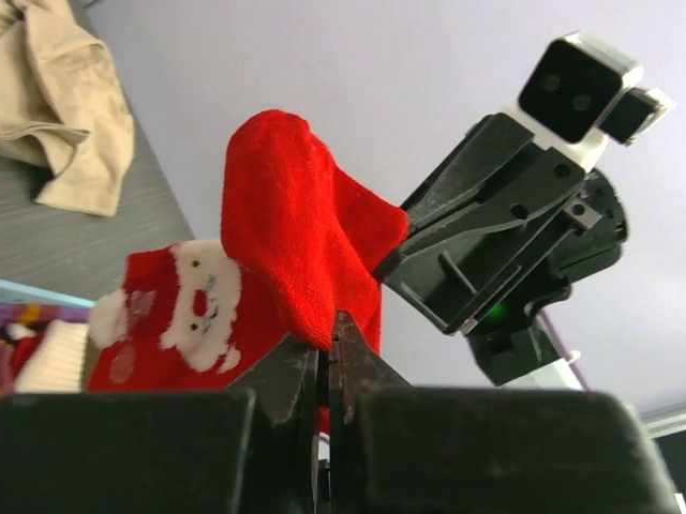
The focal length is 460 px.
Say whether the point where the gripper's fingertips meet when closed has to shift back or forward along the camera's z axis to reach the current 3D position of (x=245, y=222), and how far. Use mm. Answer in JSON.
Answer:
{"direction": "back", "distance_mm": 29}

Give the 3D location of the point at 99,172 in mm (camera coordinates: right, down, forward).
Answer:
(-285, -98, 531)

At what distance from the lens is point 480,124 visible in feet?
0.773

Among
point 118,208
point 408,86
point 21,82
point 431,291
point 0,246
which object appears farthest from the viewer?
point 408,86

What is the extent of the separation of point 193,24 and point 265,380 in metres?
0.785

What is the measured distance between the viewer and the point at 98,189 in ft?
1.754

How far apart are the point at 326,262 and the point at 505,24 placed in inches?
27.56

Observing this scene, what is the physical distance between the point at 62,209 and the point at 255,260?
485 millimetres

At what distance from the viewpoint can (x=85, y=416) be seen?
1.29 inches

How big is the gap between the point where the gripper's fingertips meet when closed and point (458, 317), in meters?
0.100

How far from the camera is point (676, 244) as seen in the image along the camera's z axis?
28.75 inches

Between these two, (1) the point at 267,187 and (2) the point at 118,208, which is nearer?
(1) the point at 267,187

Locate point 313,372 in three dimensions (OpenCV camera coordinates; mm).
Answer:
(-6, 23, 91)

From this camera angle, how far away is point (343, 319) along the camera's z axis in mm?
127

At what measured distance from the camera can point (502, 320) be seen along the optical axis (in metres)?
0.330

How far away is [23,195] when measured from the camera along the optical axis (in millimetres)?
455

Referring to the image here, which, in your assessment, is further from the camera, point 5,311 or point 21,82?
point 21,82

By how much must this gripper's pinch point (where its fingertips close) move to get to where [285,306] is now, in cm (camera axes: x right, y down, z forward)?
(-0.7, -0.7, -4.0)

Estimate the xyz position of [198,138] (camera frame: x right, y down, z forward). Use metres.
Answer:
(-0.240, -0.196, 0.761)

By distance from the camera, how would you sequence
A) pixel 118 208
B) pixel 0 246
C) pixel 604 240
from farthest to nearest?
pixel 118 208 > pixel 0 246 > pixel 604 240

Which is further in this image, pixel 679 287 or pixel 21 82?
pixel 679 287

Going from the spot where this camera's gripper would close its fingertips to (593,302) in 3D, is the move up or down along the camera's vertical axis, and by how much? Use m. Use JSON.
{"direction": "down", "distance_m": 0.056}

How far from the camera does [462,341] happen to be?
0.797 meters

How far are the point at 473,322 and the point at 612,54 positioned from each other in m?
0.150

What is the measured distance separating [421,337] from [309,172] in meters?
0.706

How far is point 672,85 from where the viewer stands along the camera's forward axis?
68.5cm

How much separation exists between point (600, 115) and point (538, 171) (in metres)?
0.048
